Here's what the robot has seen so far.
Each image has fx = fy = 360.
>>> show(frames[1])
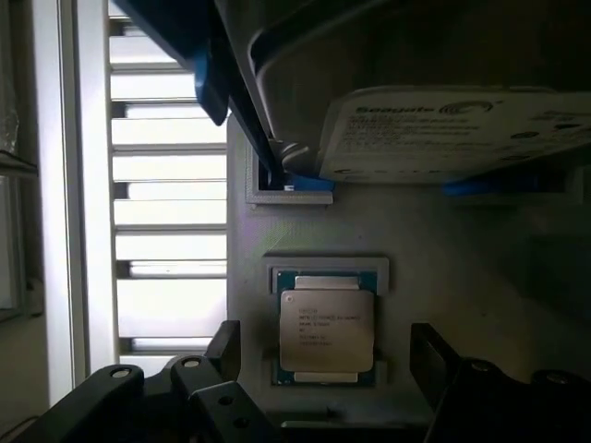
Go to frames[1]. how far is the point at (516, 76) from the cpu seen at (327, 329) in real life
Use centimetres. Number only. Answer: 13
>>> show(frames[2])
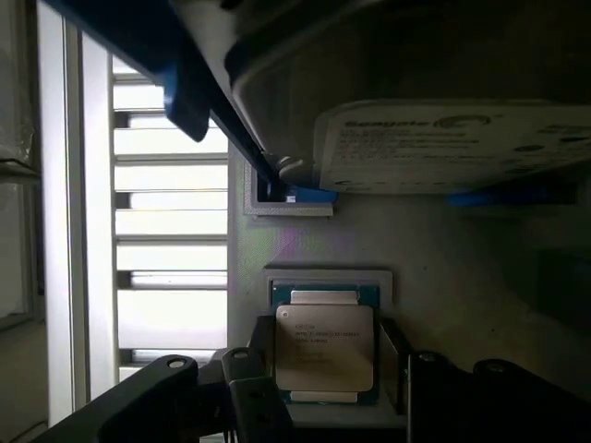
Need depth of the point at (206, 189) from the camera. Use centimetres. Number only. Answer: 18
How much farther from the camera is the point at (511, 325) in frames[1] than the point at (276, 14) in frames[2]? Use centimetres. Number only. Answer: 14
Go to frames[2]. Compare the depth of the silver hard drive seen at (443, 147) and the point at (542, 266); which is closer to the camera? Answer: silver hard drive seen at (443, 147)
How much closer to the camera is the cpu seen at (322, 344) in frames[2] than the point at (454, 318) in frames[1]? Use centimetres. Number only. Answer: 3
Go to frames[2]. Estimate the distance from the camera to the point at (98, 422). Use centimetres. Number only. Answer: 7
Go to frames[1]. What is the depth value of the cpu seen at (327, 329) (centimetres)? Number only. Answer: 16
